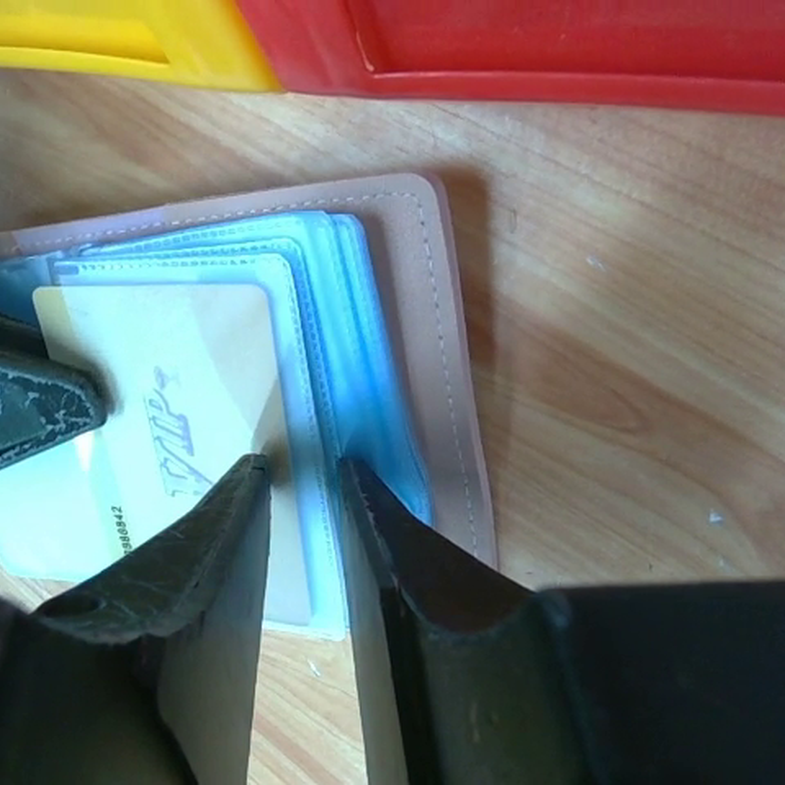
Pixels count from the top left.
**Question:** Trimming one side off the image so that the yellow bin near (179, 41) stays in, which side goes, the right or left? Answer in JSON.
**Answer:** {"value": "right"}

**Question:** Sharing only one half of the picture, left or right, which half would mostly show the VIP credit card near (174, 339)? Answer in JSON.
**Answer:** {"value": "left"}

